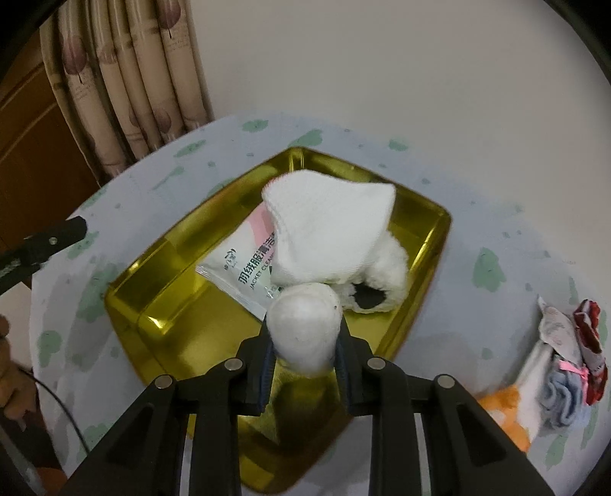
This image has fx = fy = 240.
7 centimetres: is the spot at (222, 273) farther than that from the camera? yes
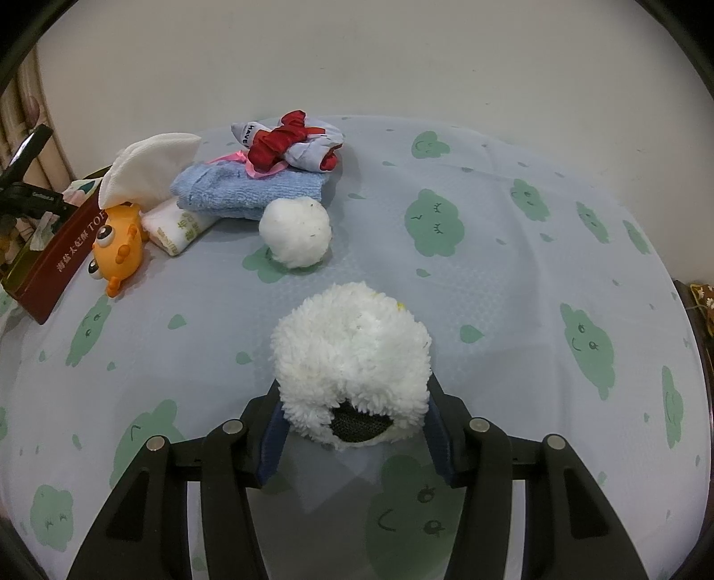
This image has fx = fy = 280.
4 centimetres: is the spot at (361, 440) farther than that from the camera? yes
